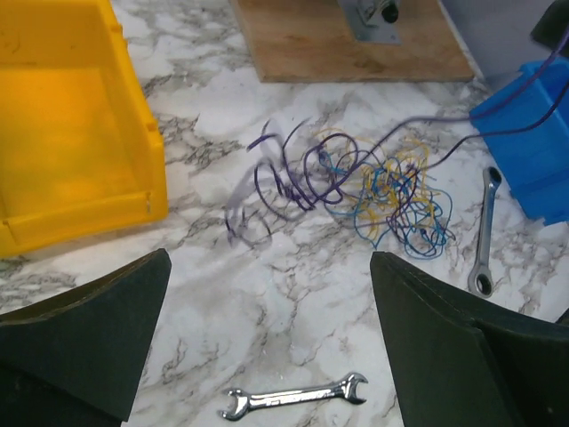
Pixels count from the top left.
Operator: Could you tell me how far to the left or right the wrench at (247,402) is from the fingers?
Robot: 1.1 inches left.
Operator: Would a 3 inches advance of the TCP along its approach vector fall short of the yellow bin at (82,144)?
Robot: Yes.
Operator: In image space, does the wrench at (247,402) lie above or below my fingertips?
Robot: Below.
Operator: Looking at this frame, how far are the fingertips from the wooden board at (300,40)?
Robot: About 15.7 inches.
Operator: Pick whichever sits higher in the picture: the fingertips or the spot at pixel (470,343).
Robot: The fingertips.
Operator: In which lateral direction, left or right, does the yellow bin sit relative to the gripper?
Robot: Left.
